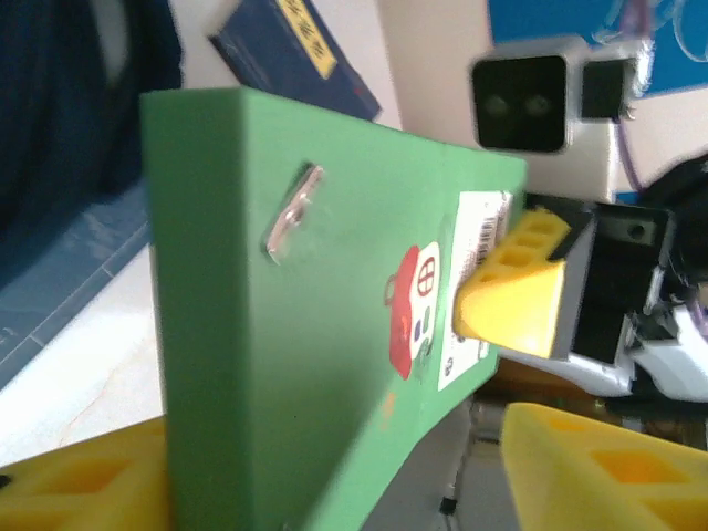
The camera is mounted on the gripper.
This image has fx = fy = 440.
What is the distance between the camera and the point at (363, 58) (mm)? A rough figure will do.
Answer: 528
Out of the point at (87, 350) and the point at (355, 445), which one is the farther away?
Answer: point at (87, 350)
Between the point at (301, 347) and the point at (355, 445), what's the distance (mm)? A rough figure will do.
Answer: 33
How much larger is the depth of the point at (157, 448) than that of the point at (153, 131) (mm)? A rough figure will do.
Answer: 21
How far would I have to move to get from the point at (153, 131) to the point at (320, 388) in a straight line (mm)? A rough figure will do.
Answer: 45
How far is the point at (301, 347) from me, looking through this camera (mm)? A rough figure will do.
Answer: 64
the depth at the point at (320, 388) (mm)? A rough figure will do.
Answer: 71
